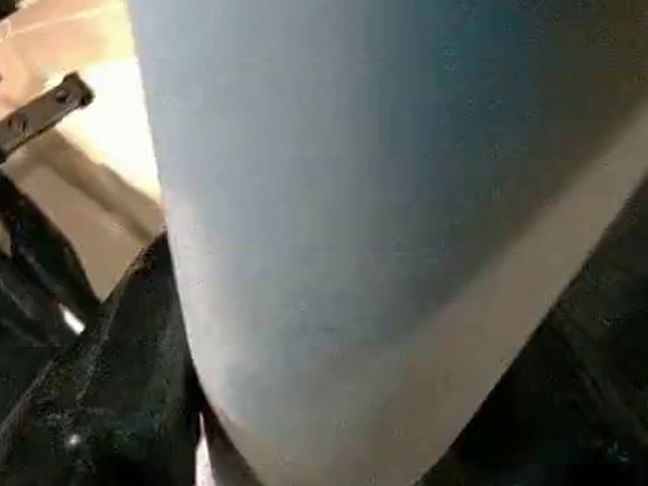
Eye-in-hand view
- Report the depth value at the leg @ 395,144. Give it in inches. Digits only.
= 1.8
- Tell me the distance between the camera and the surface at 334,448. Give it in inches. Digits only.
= 2.9
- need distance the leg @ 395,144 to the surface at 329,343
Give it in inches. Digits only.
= 1.0
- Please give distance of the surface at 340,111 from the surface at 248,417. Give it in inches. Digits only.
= 1.8
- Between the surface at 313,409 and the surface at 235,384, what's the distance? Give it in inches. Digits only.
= 0.4
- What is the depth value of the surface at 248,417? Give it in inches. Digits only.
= 2.9
